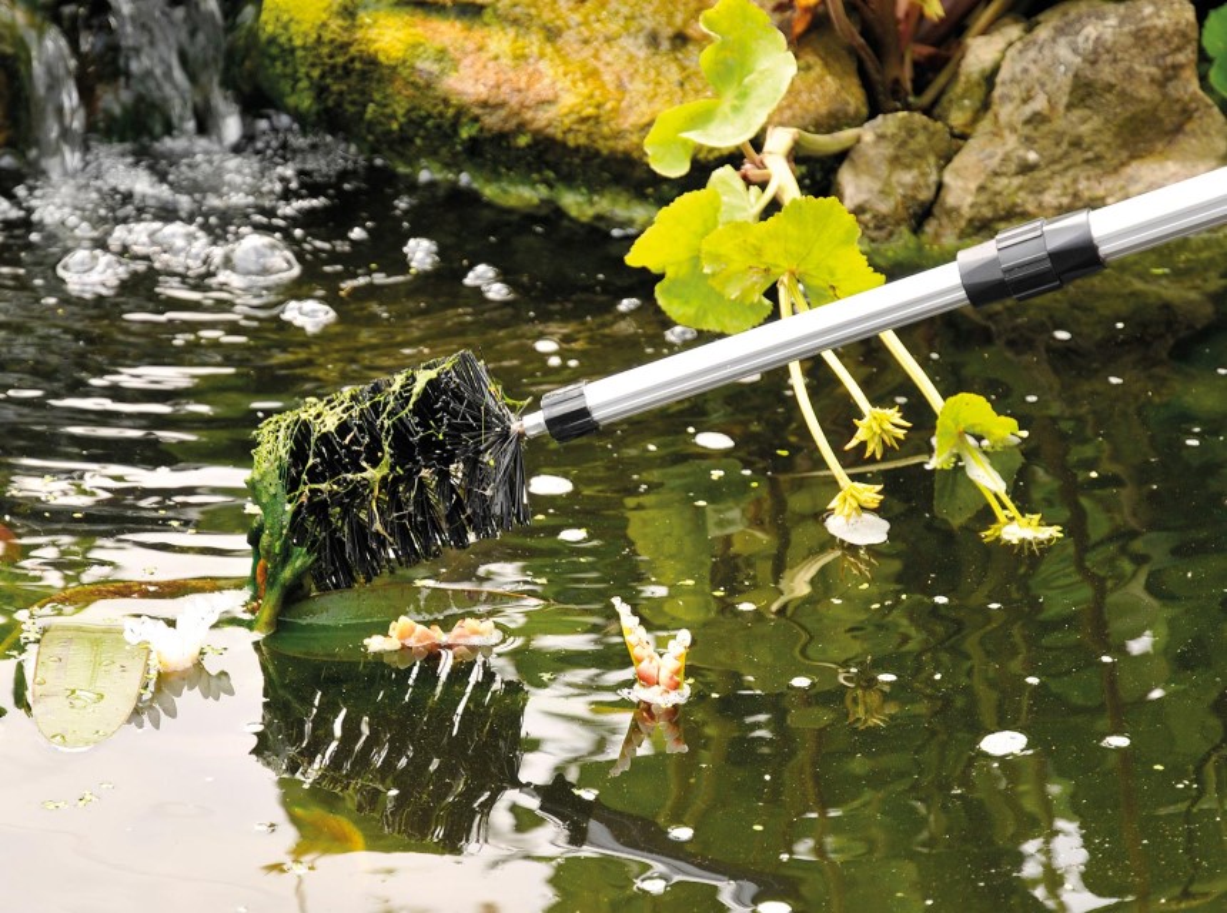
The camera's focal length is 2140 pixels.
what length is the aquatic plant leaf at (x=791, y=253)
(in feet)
0.3
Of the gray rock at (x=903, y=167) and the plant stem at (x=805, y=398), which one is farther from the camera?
gray rock
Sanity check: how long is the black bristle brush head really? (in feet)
0.5
